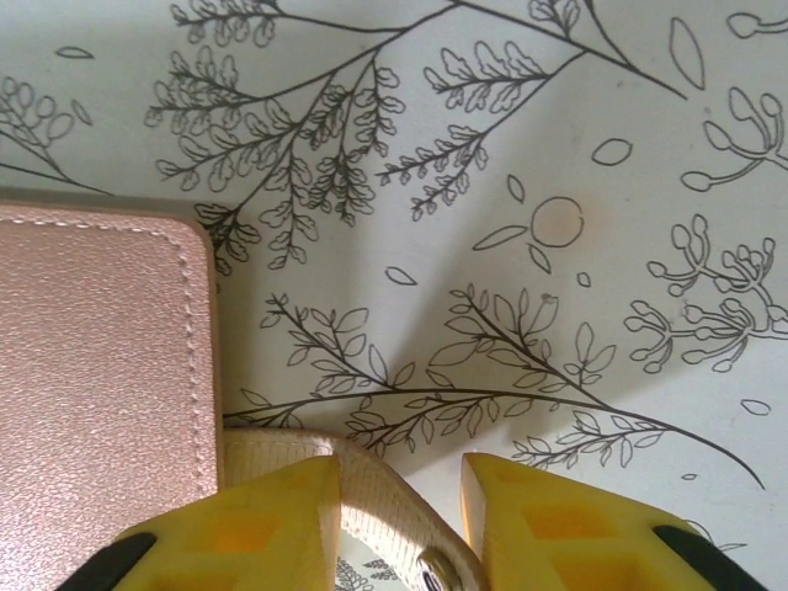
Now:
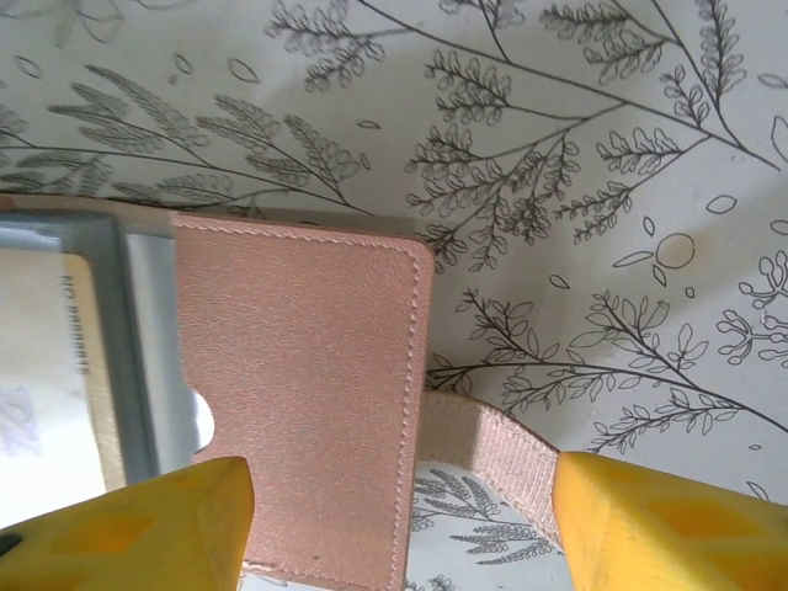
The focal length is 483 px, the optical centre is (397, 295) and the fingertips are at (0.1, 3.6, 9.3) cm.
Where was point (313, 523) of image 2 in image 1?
out of view
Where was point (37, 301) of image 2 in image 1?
out of view
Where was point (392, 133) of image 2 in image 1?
[113, 65]
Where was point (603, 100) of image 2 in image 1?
[425, 1]
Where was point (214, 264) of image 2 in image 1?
out of view
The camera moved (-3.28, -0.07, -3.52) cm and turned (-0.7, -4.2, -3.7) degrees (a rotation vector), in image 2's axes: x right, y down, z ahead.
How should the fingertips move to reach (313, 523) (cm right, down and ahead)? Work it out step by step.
Match in image 1: out of view, so can't triangulate
Depth ≈ 12.7 cm
Right of the camera = (x - centre x) · depth / focal length = (313 - 397) · 12.7 / 483 = -2.2 cm
Down from the camera = (y - centre y) · depth / focal length = (523 - 295) · 12.7 / 483 = 6.0 cm
From the fingertips = (right, down, depth) - fingertips = (-2.2, 6.0, 12.7) - (0.1, 3.6, 9.3) = (-2.3, 2.4, 3.4) cm
Between the fingers? no
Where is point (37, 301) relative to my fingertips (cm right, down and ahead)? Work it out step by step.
Match in image 1: out of view, so can't triangulate
Depth ≈ 10.9 cm
Right of the camera ≈ -8.3 cm
Down from the camera ≈ 0.1 cm
From the fingertips = (right, down, depth) - fingertips = (-8.3, 0.1, 10.9) - (0.1, 3.6, 9.3) = (-8.4, -3.5, 1.6) cm
Between the fingers? no
